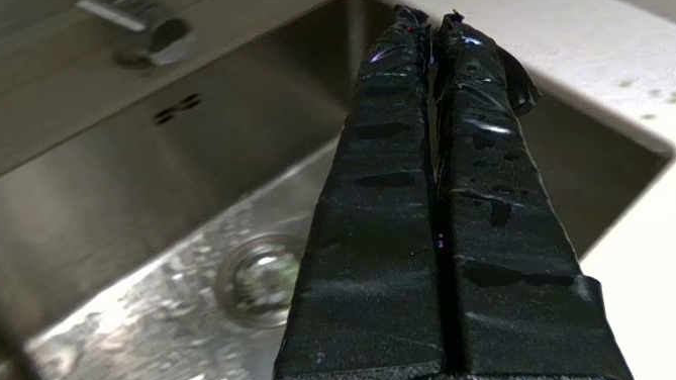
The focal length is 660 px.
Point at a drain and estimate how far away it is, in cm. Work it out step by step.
Pixel: (259, 269)
Edge pixels: (246, 325), (266, 236)
Size in pixels = sqrt((266 - 246)^2 + (325 - 236)^2) = 91 px
True size ≈ 10.5 cm
Depth = focal length * true size / size in pixels = 660 * 10.5 / 91 = 76.2 cm
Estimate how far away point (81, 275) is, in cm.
68.3
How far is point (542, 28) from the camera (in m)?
0.688
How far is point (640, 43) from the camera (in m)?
0.660
